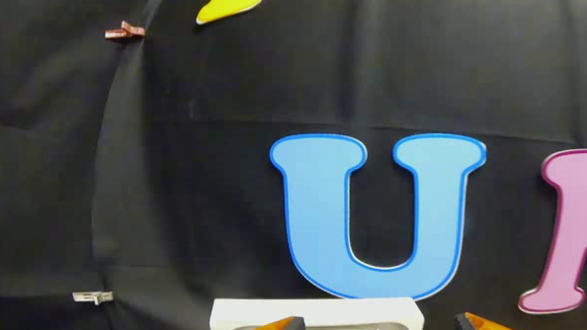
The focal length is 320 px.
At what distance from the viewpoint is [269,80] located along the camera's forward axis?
55.4 cm

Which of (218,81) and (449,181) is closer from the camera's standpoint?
(449,181)

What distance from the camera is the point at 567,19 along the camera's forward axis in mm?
304

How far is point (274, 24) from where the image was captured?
55.7 centimetres

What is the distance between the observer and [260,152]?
1.855 ft

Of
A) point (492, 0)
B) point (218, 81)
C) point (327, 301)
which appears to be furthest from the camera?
point (218, 81)

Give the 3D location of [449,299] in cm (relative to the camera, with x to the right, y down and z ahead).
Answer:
(24.0, 25.2, 42.4)

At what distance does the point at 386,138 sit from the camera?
45.7 centimetres

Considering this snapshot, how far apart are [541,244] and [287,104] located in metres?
0.486

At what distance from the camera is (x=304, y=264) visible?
1.733 ft

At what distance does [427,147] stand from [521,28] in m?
0.270

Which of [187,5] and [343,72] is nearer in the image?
[343,72]

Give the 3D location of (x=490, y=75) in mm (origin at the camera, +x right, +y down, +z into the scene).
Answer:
(275, -155, 377)

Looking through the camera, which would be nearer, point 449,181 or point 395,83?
point 449,181

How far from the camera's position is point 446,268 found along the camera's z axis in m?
0.418

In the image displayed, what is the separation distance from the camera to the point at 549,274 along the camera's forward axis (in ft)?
1.099

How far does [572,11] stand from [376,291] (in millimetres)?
630

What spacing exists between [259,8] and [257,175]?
0.381 m

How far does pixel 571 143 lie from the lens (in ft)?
1.025

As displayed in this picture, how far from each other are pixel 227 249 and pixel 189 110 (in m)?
0.336

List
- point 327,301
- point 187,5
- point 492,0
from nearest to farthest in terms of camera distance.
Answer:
point 327,301 < point 492,0 < point 187,5

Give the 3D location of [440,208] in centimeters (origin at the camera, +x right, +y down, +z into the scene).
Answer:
(21.0, 7.3, 41.8)

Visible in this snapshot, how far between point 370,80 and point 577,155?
341 millimetres
